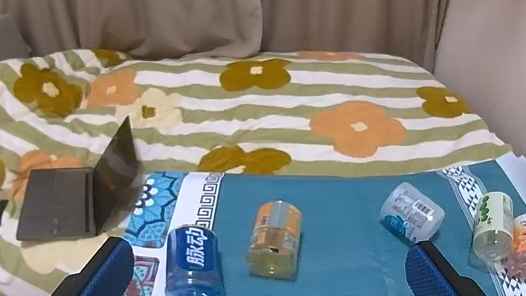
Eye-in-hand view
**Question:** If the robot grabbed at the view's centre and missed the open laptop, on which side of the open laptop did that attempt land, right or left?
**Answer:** right

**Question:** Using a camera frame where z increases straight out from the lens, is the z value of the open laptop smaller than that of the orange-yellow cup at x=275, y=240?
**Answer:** no

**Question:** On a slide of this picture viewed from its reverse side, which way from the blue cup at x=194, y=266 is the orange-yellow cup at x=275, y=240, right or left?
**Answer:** left

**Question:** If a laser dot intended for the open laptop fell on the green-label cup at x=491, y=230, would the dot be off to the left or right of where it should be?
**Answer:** right

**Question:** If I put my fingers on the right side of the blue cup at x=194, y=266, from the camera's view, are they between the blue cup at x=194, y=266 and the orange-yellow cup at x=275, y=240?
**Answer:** yes

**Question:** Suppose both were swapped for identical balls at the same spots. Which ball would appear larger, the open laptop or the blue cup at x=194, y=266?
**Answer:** the blue cup

